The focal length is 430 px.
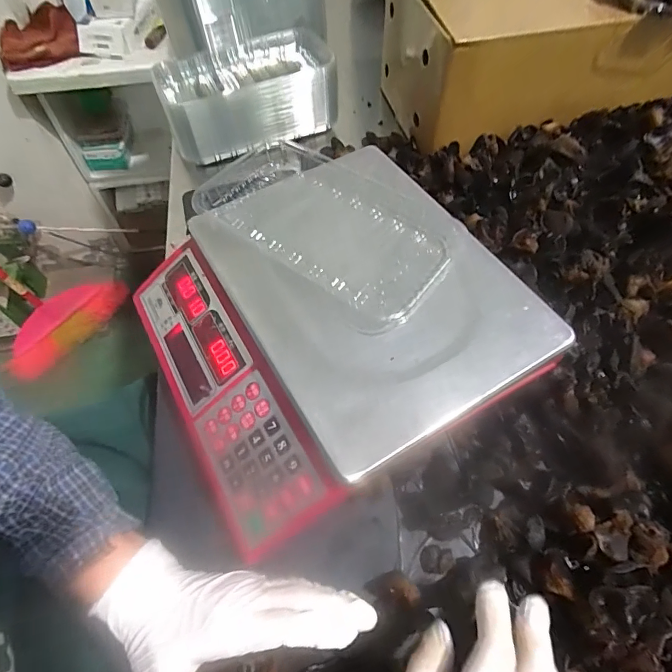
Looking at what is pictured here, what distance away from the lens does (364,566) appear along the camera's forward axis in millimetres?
355

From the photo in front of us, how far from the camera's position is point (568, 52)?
0.481 m

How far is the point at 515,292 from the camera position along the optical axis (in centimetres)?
35.2

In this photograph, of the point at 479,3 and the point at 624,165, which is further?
the point at 479,3

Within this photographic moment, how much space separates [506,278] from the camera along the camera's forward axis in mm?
359

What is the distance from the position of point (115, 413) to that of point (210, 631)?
27.8 centimetres

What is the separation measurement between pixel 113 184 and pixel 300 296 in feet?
3.747

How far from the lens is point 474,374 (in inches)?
12.58

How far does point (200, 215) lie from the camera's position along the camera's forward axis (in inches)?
16.20

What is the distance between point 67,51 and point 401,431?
1103mm

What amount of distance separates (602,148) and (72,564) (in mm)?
616

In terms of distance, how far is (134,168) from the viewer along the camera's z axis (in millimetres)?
1208

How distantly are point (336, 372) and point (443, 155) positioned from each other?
0.353 m

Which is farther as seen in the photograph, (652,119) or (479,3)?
(479,3)

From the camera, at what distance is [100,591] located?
290mm

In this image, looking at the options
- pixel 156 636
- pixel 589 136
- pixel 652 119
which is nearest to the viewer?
pixel 156 636

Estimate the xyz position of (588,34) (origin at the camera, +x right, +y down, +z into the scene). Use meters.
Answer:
(0.274, -0.327, 0.465)

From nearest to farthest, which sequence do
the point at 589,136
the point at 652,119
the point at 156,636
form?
the point at 156,636 < the point at 652,119 < the point at 589,136

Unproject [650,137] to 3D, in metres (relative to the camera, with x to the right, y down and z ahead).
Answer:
(0.305, -0.193, 0.415)

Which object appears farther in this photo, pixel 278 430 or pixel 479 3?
pixel 479 3

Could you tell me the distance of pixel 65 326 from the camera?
1262 mm

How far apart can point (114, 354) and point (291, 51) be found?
42.97 inches

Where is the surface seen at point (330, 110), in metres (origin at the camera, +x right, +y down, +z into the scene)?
(-0.007, -0.318, 0.602)
